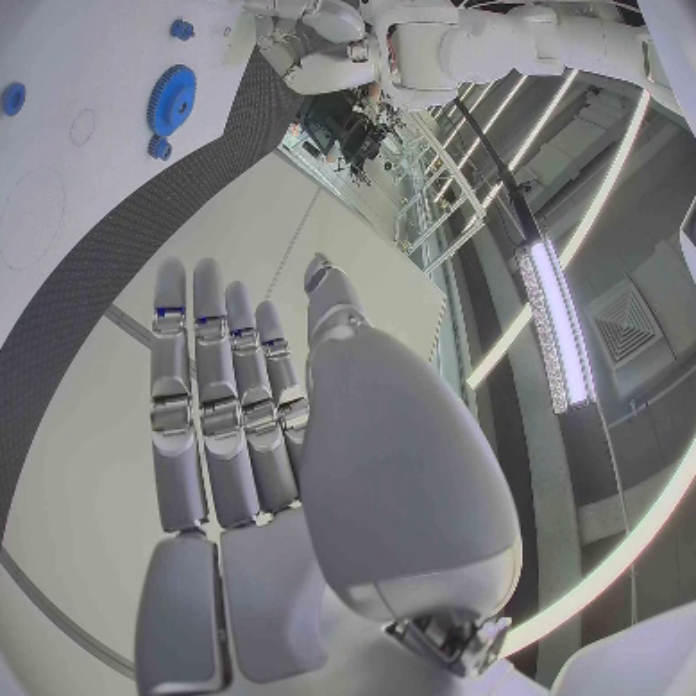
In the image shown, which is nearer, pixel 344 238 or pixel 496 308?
pixel 344 238

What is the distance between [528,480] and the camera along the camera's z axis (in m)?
1.758

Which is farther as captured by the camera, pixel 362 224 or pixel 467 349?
pixel 467 349

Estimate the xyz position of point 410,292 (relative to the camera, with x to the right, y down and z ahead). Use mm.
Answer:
(388, -276, 1443)

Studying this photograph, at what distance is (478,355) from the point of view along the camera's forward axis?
257.8 centimetres

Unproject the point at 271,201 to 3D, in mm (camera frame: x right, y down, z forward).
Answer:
(-389, -600, 1098)

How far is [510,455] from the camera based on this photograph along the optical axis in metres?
1.962

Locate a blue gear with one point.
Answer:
(172,93)

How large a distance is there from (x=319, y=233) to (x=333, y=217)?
123 mm

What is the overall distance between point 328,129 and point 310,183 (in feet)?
2.187

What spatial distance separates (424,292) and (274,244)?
952 mm

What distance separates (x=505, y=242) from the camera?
2.586 metres

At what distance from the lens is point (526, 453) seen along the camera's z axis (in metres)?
1.864

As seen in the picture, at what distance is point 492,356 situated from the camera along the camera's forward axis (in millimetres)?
1883

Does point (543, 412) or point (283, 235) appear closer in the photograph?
point (283, 235)

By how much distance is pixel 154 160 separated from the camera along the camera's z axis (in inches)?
6.79

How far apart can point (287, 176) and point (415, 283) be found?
0.921 metres

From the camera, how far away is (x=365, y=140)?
158.5cm
